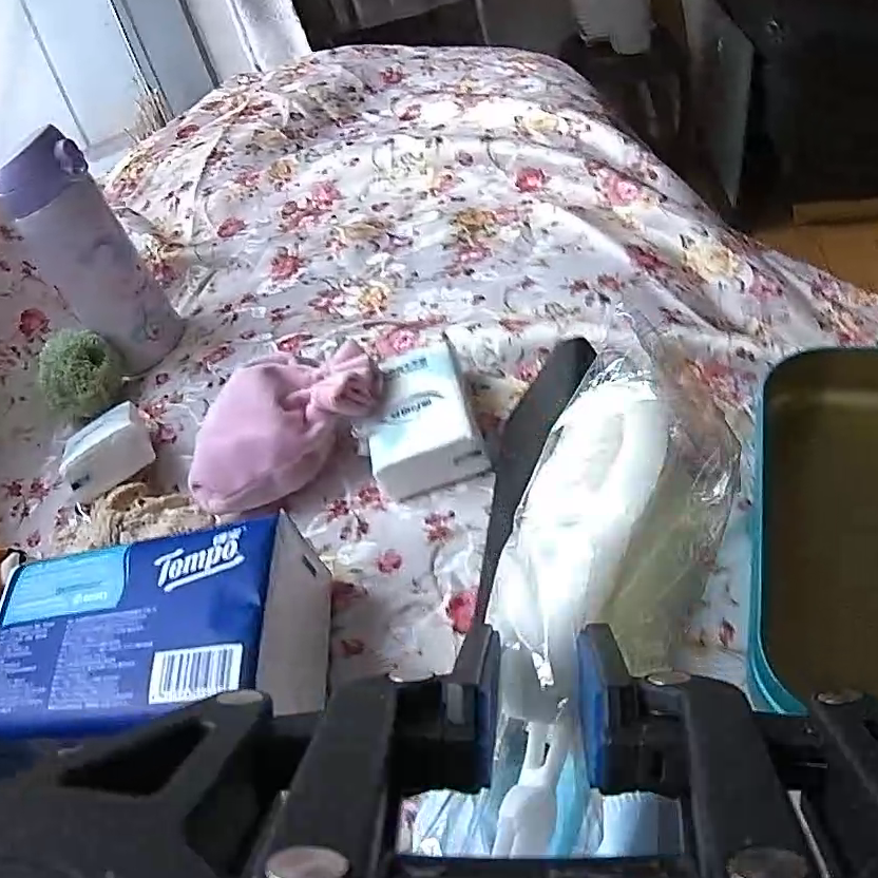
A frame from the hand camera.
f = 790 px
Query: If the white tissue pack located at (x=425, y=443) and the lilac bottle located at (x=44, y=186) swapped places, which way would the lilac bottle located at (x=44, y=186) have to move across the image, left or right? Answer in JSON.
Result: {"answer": "right"}
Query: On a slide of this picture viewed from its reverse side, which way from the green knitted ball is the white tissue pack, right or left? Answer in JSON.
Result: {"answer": "left"}
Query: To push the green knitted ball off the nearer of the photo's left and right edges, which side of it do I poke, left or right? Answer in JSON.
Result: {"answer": "right"}
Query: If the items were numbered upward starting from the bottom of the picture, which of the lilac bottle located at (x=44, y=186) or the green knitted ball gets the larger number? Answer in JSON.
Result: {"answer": "the lilac bottle"}
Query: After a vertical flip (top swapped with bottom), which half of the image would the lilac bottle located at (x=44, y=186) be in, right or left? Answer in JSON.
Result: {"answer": "left"}
